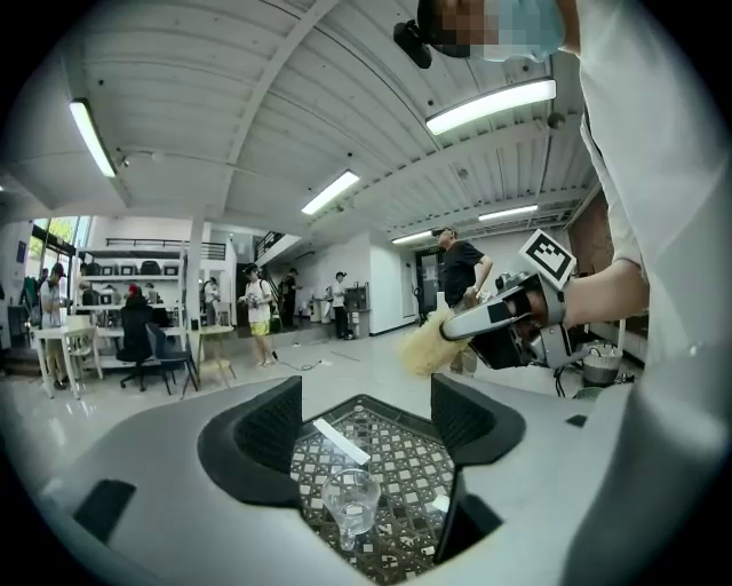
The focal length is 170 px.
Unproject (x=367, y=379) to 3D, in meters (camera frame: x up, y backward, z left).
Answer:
(-1.077, -2.017, -0.004)

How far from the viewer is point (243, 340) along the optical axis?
9.820ft

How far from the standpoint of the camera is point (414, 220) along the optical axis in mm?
3995

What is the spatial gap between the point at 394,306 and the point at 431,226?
239.3 cm

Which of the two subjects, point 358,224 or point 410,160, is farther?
point 358,224

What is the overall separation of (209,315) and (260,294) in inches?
134.84

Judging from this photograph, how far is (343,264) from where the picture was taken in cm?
478.4

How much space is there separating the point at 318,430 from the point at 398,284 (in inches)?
192.99

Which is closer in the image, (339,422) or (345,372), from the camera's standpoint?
(339,422)

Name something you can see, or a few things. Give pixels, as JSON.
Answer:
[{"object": "ribbed ceiling", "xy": [228, 92]}]

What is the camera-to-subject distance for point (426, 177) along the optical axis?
2396 millimetres

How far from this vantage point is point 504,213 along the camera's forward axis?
265.3 cm

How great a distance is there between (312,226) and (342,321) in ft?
7.891

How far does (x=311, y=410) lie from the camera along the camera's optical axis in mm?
1377

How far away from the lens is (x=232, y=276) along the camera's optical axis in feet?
14.133

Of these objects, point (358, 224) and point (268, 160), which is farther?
point (358, 224)

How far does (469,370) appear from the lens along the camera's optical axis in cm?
153.7

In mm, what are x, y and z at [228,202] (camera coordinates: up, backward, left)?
(1667, -2445, 2547)
